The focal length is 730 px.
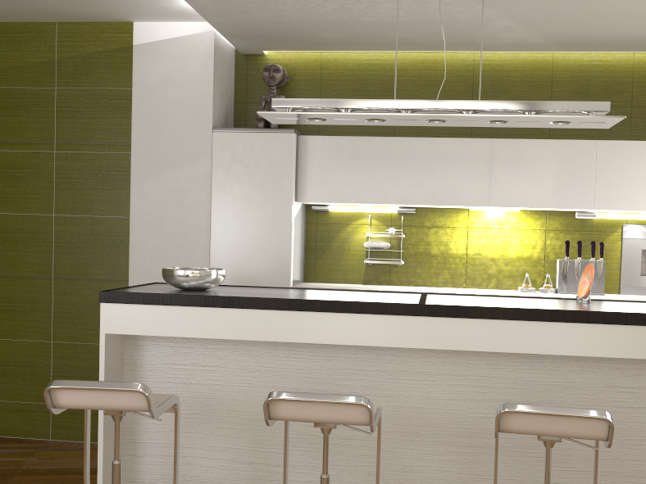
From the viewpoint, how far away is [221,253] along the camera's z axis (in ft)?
15.4

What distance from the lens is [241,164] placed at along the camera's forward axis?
15.3 ft

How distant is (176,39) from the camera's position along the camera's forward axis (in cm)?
474

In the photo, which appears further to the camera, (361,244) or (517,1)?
(361,244)

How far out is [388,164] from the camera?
15.3 ft

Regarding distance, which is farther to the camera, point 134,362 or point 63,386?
point 134,362

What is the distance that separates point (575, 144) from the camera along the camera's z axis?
4475 millimetres

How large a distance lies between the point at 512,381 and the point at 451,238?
5.76ft

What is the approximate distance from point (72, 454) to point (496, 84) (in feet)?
11.9

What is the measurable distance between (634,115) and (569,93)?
44cm

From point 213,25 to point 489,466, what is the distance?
2985 mm

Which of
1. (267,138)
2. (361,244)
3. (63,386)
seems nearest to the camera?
(63,386)

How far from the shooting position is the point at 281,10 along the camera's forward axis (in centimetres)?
410

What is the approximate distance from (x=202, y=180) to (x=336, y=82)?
3.82 ft

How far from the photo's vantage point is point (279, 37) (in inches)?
184

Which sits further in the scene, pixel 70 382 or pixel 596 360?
pixel 596 360

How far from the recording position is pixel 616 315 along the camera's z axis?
303cm

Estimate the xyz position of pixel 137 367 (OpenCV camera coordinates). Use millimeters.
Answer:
(-906, 614, 3587)

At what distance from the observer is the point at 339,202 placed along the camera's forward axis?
185 inches

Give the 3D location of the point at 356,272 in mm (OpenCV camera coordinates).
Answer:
(231, 211, 5033)

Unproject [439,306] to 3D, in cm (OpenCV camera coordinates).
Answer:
(51, 28, 314)

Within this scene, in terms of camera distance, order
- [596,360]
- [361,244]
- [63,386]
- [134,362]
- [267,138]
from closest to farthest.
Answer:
[63,386] → [596,360] → [134,362] → [267,138] → [361,244]

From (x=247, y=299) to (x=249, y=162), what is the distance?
1588 mm
